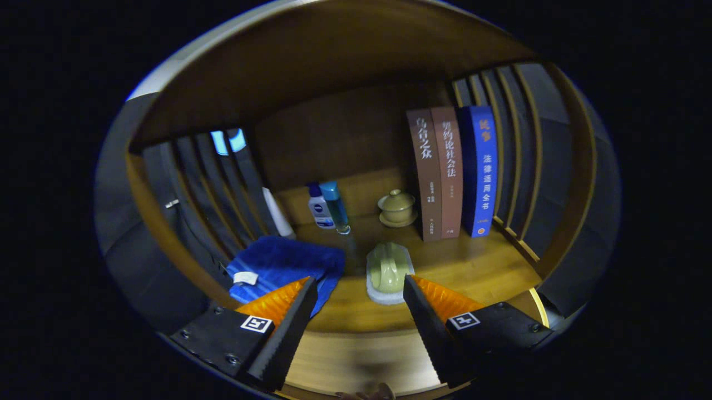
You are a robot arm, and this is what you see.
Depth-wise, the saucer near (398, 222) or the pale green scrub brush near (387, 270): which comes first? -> the pale green scrub brush
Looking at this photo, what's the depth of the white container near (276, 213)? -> around 0.397 m
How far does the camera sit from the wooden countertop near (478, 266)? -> around 0.231 m
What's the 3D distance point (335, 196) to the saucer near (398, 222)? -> around 0.148 m
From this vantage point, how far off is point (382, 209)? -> around 0.383 m
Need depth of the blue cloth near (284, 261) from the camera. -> around 0.267 m
